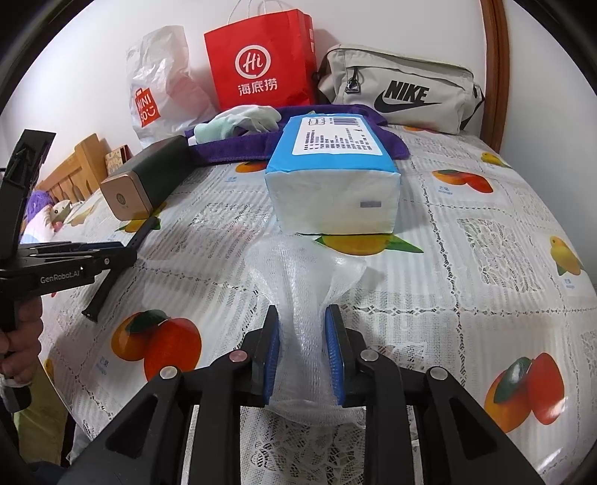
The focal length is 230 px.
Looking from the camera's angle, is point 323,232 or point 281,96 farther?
point 281,96

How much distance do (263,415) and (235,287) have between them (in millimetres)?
83

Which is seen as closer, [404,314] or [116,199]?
[404,314]

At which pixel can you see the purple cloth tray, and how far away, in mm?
(231,150), 279 mm

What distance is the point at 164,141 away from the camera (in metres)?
0.26

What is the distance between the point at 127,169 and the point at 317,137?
0.22m

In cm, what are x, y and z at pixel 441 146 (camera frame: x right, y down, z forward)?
(23.7, -18.4, 30.9)

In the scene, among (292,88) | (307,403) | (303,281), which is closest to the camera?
(307,403)

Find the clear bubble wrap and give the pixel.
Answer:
(298, 276)

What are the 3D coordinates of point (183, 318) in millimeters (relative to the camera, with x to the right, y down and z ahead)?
(-79, 42, 132)

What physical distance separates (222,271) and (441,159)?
313mm

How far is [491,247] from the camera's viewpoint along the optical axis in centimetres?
14.4

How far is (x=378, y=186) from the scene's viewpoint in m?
0.14

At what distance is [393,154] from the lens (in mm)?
264

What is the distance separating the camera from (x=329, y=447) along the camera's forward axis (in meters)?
0.07

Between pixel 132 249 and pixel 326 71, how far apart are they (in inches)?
20.15

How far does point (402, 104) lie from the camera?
0.35 metres

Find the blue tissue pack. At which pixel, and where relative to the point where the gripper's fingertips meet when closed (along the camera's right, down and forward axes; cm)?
[331,175], offset (1.6, -8.5, 0.6)

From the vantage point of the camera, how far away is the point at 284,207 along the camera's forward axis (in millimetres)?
157

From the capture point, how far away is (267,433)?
8.1 cm
